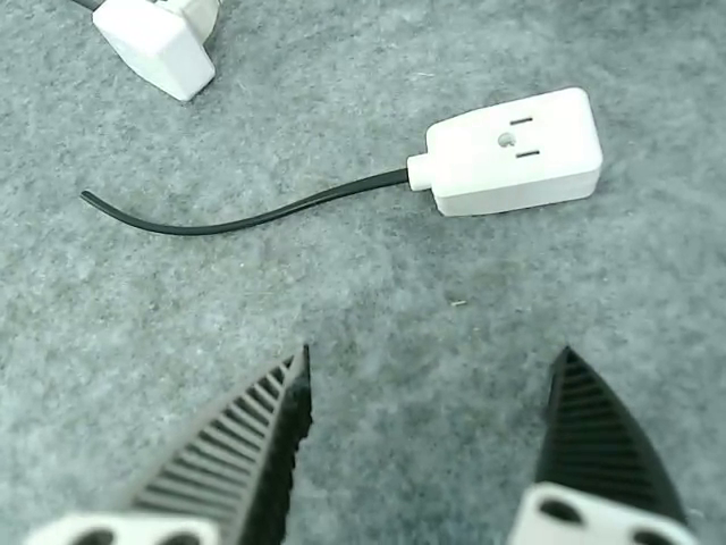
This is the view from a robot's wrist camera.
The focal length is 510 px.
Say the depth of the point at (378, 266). The point at (378, 266) sits 17.0 cm from the camera.
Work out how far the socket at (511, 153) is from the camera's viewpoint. The estimated depth of the socket at (511, 153) from the camera is 15.4 cm.
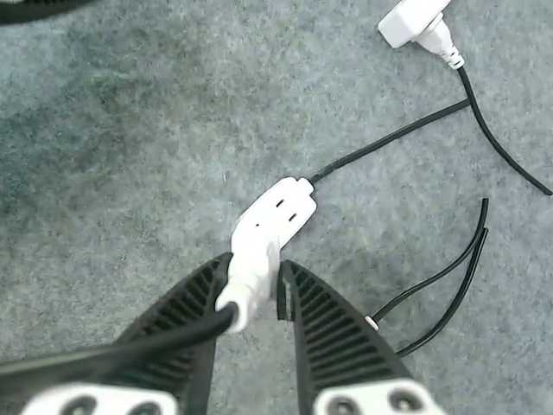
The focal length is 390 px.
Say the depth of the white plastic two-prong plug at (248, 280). The white plastic two-prong plug at (248, 280) sits 11.0 cm from the camera.
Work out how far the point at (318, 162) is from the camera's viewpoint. The estimated depth of the point at (318, 162) from the camera is 26.1 cm.
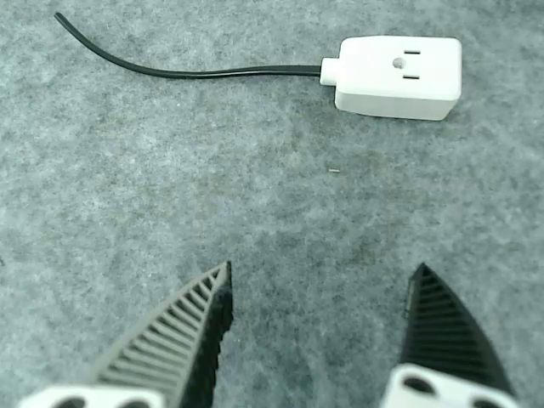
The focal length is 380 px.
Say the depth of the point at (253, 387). The point at (253, 387) sits 14.2 cm from the camera.
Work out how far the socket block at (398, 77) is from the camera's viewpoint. The estimated depth of the socket block at (398, 77) from the camera is 15.6 cm.
